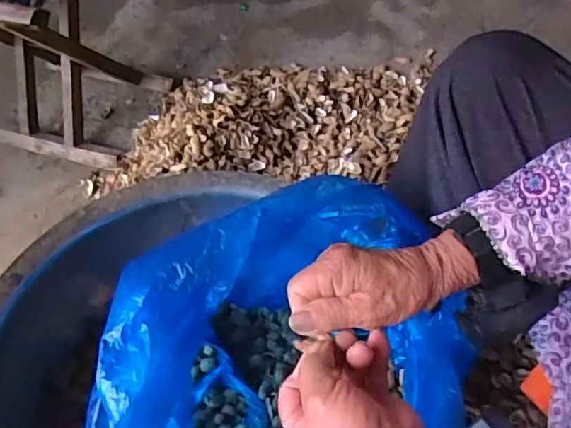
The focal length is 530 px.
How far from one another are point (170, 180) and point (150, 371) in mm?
275

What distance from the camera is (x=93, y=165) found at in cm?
98.3

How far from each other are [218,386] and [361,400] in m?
0.274

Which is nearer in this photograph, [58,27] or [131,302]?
[131,302]

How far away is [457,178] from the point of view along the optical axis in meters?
0.494

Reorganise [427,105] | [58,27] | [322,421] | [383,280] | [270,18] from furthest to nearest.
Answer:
[270,18] → [58,27] → [427,105] → [383,280] → [322,421]

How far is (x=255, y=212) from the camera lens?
0.463m

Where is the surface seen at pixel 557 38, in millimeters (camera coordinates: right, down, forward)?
(563, -363, 1046)

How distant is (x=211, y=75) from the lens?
42.83 inches

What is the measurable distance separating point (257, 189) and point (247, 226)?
17.7 cm

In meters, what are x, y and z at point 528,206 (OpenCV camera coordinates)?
(0.177, -0.006, 0.378)

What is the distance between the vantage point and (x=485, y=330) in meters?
0.379

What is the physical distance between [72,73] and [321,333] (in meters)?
0.776

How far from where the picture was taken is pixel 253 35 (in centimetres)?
113.8

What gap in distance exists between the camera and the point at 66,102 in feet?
3.196

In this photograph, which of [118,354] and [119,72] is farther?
[119,72]

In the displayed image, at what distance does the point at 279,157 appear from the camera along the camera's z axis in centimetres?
92.3

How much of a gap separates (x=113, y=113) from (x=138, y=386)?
0.788 metres

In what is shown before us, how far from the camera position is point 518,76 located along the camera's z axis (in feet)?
1.387

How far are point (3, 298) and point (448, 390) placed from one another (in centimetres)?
43.1

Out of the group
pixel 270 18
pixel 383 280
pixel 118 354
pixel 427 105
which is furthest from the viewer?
pixel 270 18

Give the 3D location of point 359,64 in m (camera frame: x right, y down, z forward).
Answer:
(0.148, -0.299, 1.035)
